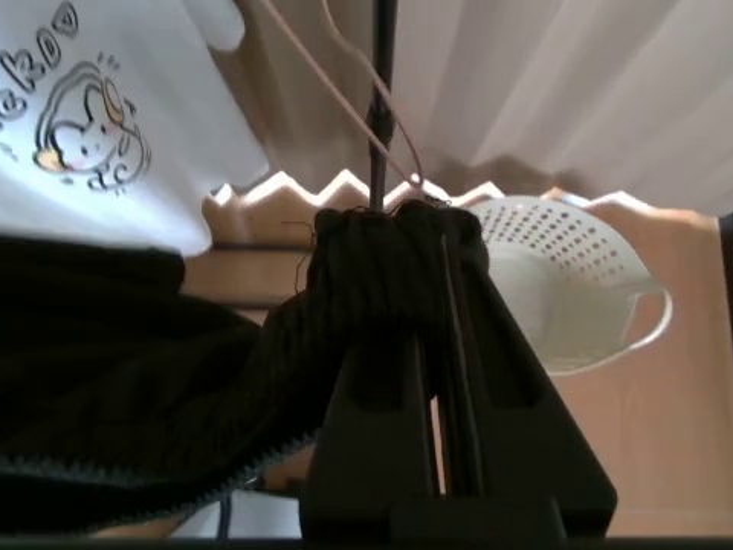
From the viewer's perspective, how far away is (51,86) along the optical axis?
53.4cm

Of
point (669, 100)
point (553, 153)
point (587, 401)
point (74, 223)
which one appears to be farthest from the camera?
point (587, 401)

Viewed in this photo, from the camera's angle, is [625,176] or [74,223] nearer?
[74,223]

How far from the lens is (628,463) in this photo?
4.017ft

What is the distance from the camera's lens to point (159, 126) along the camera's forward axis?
0.757m

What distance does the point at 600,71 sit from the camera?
0.817 metres

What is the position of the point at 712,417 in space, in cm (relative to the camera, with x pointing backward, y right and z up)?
(-126.2, 91.6, -37.8)

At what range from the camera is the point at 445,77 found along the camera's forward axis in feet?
3.129

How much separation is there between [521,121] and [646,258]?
66.0 centimetres

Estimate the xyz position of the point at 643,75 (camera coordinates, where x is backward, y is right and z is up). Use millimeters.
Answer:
(-807, 464, 333)

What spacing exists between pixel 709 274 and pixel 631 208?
0.947ft

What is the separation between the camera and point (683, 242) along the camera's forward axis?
4.624 feet

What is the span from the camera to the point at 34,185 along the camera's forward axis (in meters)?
0.640

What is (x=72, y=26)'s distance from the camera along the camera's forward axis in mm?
536

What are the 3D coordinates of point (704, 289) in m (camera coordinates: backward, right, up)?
(-1.367, 0.967, -0.042)

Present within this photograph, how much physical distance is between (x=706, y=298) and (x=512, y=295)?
575mm

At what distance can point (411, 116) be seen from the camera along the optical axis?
1055 mm

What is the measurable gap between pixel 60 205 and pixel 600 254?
1046 mm

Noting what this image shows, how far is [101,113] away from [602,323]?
102.1cm

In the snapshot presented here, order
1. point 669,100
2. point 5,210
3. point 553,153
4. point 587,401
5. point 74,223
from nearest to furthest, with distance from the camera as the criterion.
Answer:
point 5,210
point 74,223
point 669,100
point 553,153
point 587,401

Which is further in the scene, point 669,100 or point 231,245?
point 231,245

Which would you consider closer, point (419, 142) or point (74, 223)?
point (74, 223)

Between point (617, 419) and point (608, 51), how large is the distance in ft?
3.010
